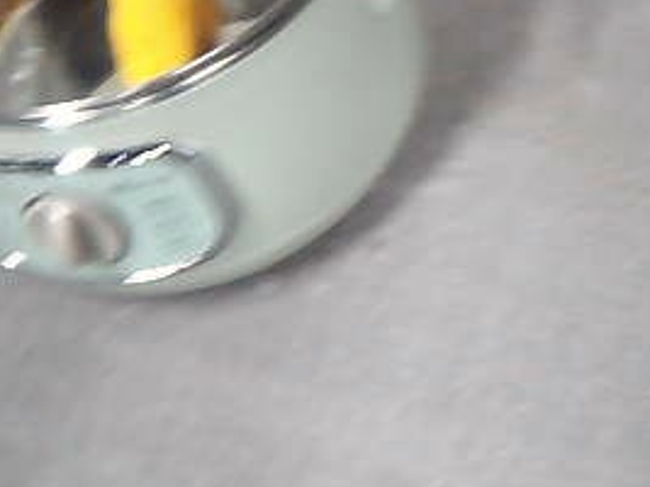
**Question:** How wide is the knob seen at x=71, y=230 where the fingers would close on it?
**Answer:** approximately 1.6 in

